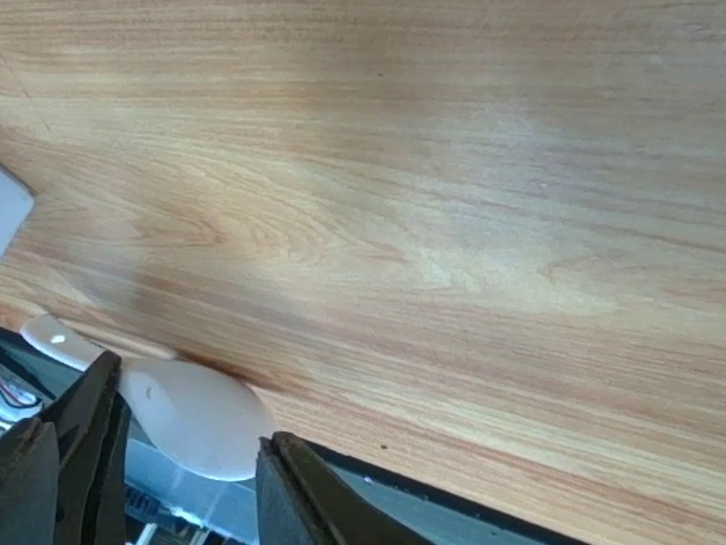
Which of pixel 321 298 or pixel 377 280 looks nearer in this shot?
pixel 377 280

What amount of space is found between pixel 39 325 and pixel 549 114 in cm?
28.7

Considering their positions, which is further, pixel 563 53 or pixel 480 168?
pixel 480 168

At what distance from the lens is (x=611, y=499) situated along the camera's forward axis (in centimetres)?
24.8

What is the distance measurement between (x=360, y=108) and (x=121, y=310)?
0.196 meters

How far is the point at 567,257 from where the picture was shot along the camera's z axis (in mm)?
147

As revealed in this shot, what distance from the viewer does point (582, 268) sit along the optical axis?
14.8cm

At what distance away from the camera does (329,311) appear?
21.4 cm

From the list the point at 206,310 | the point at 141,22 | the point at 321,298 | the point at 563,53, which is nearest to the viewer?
the point at 563,53

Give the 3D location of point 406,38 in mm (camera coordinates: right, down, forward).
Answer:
(5, -29, 115)

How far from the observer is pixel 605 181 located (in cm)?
12.6

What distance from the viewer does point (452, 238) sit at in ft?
0.515

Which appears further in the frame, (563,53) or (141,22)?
(141,22)

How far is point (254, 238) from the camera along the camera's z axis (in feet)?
0.633

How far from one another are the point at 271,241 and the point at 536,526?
0.587ft

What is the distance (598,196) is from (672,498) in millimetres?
124

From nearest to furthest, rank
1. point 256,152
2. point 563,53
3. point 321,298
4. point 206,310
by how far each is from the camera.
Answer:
1. point 563,53
2. point 256,152
3. point 321,298
4. point 206,310

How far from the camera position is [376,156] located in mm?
143

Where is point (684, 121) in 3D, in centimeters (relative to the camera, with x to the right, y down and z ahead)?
(3.5, -1.7, 11.0)

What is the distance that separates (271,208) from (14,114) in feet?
0.215

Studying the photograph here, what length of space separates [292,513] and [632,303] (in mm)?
76

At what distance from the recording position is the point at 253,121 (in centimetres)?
14.9

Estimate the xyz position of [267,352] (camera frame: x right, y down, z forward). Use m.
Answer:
(-0.030, 0.025, 0.270)
